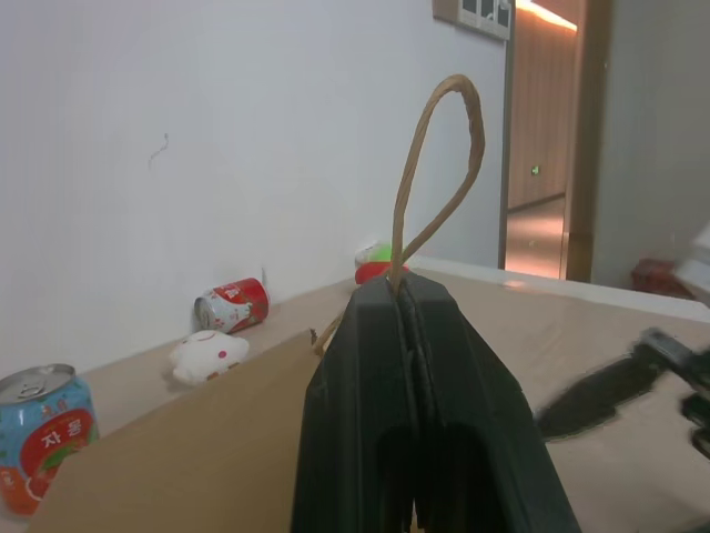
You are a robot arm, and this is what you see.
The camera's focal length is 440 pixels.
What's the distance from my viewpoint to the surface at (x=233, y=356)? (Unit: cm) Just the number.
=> 46.9
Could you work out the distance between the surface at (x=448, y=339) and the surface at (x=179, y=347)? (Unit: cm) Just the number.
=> 46.4
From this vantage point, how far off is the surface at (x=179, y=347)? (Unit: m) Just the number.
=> 0.476
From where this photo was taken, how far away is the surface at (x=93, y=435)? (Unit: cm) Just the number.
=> 32.0
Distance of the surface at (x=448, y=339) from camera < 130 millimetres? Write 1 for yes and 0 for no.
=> 1
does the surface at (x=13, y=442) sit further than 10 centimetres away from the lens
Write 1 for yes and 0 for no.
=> 1
